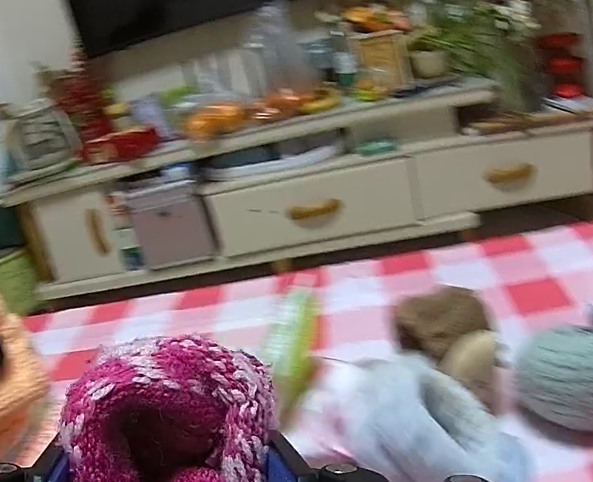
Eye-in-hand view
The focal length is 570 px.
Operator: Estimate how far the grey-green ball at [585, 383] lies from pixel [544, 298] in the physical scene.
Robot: About 0.17 meters.
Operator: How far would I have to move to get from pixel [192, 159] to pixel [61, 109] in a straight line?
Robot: About 0.48 meters.
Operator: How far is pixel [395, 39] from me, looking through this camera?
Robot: About 1.42 meters.
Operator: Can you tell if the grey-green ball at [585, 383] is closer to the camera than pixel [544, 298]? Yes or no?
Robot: Yes.
